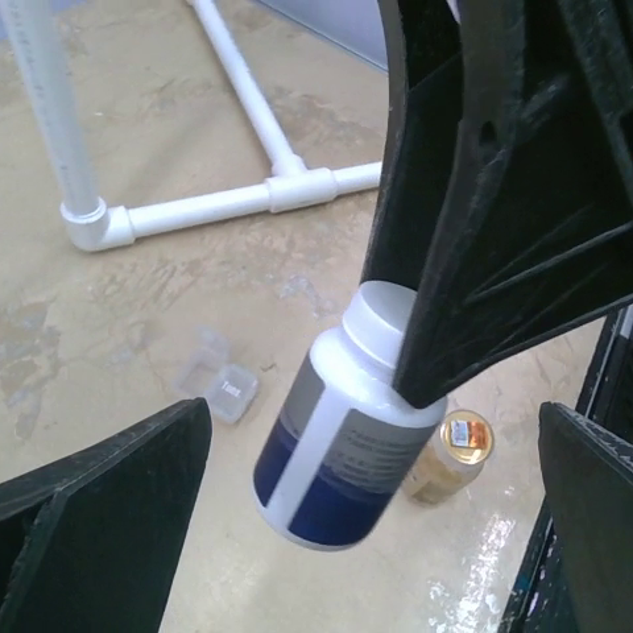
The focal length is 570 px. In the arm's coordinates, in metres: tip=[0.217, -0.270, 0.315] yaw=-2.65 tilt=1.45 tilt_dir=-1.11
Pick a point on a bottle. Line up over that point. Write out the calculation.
Bottle: at (348, 435)
Going straight down, the gripper lands at: (350, 462)
Gap right in the image ~ -0.003 m
Gap up in the image ~ 0.006 m
Image right, in the arm's axes = (cos(yaw), sin(yaw)) = (cos(-2.65), sin(-2.65)) = (-0.882, -0.472)
Image up, in the arm's axes = (-sin(yaw), cos(yaw)) = (0.472, -0.882)
Move = gap right * image right + gap up * image up = -0.003 * (-0.882, -0.472) + 0.006 * (0.472, -0.882) = (0.005, -0.004) m
New position = tip + move = (0.217, -0.270) + (0.005, -0.004) = (0.222, -0.274) m
Length of the move = sqrt(0.005**2 + (-0.004)**2) = 0.006 m
Lined up already (within 0.02 m)? 0.006 < 0.02, so yes
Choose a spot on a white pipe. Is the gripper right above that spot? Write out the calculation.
White pipe: at (57, 111)
Going straight down, the gripper lands at: (350, 462)
Gap right in the image ~ -0.195 m
Gap up in the image ~ 0.263 m
Image right, in the arm's axes = (cos(yaw), sin(yaw)) = (cos(-2.65), sin(-2.65)) = (-0.882, -0.472)
Image up, in the arm's axes = (-sin(yaw), cos(yaw)) = (0.472, -0.882)
Move = gap right * image right + gap up * image up = -0.195 * (-0.882, -0.472) + 0.263 * (0.472, -0.882) = (0.296, -0.140) m
New position = tip + move = (0.217, -0.270) + (0.296, -0.140) = (0.513, -0.410) m
Length of the move = sqrt(0.296**2 + (-0.140)**2) = 0.327 m
Lined up (within 0.02 m)? 0.327 >= 0.02, so no
